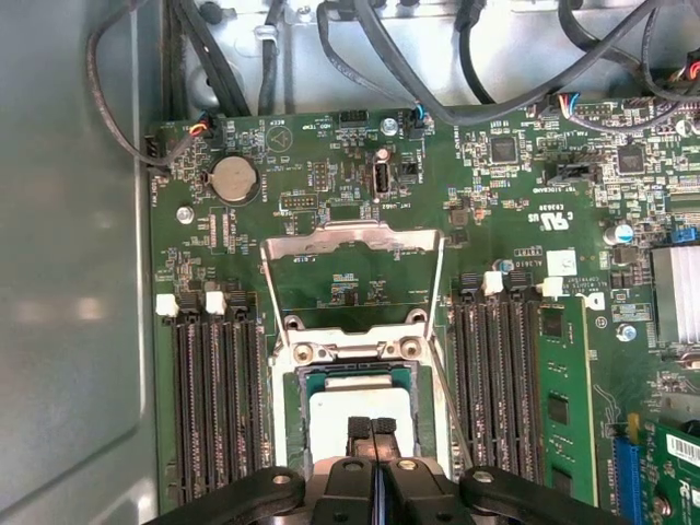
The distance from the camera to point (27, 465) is 12.0cm.
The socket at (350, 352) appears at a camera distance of 18.7cm.
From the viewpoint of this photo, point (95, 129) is 16.2cm away.
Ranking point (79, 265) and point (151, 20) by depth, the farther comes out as point (151, 20).
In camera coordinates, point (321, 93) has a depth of 21.5cm.
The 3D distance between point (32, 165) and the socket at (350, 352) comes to 13.0cm.
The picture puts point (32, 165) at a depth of 12.7cm.
